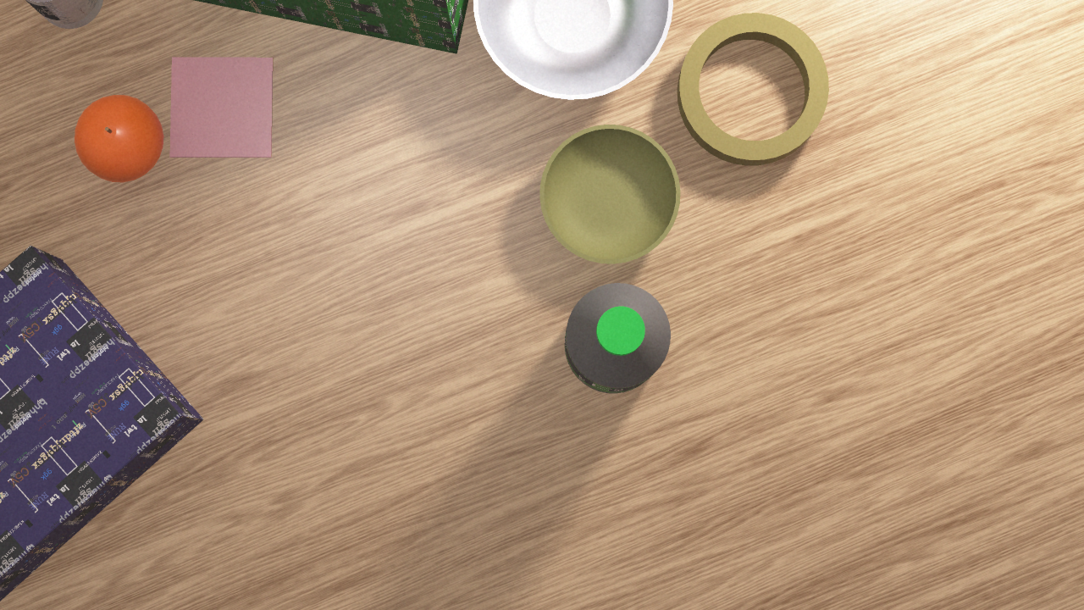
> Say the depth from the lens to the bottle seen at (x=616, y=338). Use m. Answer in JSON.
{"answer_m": 1.20}
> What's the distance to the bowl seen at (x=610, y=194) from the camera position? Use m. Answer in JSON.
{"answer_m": 1.34}
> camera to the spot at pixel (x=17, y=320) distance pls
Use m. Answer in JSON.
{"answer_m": 1.25}
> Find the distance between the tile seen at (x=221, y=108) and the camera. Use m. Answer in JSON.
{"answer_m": 1.35}
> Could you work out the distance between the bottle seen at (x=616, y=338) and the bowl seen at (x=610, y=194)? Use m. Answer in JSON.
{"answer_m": 0.17}
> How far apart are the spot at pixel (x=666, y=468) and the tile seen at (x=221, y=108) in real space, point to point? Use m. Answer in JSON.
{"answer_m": 0.40}
